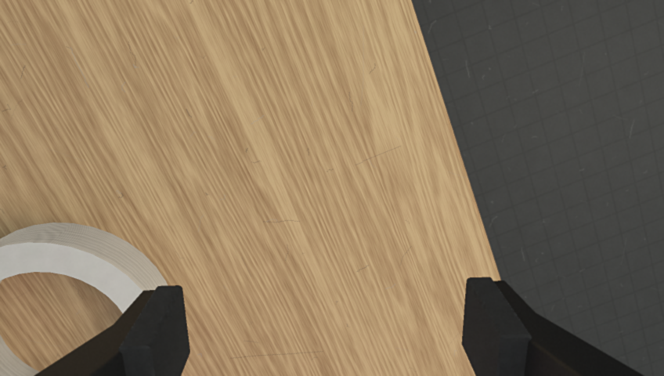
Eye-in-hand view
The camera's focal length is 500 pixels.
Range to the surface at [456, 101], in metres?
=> 0.912 m
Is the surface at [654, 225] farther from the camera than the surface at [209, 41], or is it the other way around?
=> the surface at [654, 225]
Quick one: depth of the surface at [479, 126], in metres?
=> 0.929 m
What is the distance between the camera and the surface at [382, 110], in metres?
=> 0.236 m
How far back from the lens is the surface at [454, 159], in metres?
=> 0.245 m
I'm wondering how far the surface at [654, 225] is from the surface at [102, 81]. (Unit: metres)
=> 1.098 m
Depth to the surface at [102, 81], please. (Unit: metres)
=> 0.223 m
